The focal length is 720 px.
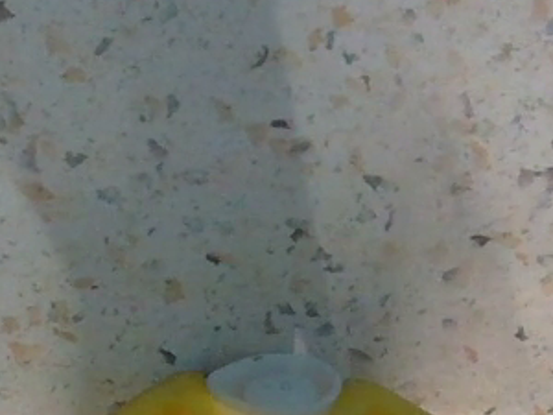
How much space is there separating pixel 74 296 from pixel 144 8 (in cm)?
3.7

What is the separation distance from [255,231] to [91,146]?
23 mm

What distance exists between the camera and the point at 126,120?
8.7 centimetres

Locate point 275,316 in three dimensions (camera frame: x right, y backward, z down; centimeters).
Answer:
(0.0, -9.5, 1.4)

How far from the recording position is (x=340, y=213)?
0.092 meters

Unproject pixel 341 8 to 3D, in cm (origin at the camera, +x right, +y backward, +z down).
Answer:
(0.8, -8.6, -2.4)

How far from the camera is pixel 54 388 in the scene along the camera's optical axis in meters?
0.095

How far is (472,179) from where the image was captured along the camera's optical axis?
92 millimetres

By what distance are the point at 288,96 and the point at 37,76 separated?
1.20 inches

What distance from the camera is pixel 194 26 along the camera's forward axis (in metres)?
0.085

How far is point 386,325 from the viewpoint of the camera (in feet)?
0.316

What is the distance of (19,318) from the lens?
0.092 metres

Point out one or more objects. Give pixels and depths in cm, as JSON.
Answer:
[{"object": "small white pen cap", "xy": [275, 388], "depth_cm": 8.9}]

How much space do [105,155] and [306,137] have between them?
0.025 metres

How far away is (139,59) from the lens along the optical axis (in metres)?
0.085
